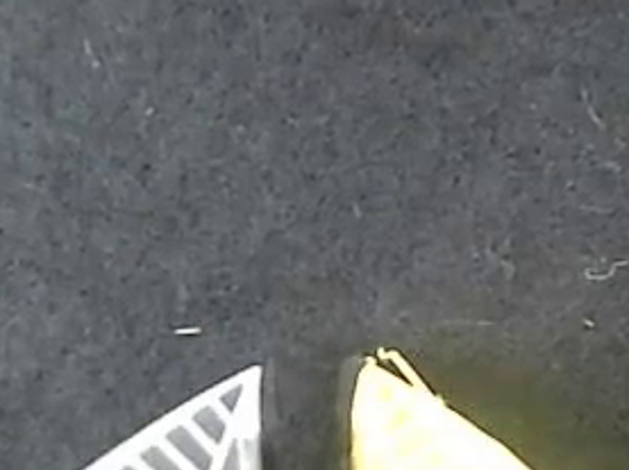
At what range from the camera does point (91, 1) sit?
13.0 centimetres

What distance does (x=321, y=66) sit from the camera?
13.1 cm

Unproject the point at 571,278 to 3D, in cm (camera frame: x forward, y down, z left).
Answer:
(13.3, 0.6, -3.3)

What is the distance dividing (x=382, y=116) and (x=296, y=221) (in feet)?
0.057

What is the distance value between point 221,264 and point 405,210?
2.5cm

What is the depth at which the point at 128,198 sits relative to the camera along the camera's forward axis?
0.433 feet

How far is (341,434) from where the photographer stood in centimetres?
13.2

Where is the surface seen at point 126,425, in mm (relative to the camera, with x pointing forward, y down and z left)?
(133, 25, 24)

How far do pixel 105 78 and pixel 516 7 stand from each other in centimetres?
5.3

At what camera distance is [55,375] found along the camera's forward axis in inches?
5.25

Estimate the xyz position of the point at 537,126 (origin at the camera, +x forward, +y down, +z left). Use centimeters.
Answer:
(13.2, -1.4, -2.8)

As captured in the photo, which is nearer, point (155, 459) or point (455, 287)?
point (155, 459)

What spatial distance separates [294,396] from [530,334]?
0.103 feet

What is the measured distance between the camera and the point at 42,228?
0.434 ft

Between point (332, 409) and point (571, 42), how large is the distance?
0.056m

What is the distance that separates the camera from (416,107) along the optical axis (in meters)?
0.131

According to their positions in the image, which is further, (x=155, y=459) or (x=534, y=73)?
(x=534, y=73)

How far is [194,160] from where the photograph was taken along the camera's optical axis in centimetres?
13.2

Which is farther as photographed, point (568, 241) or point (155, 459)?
point (568, 241)

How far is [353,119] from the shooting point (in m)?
0.131
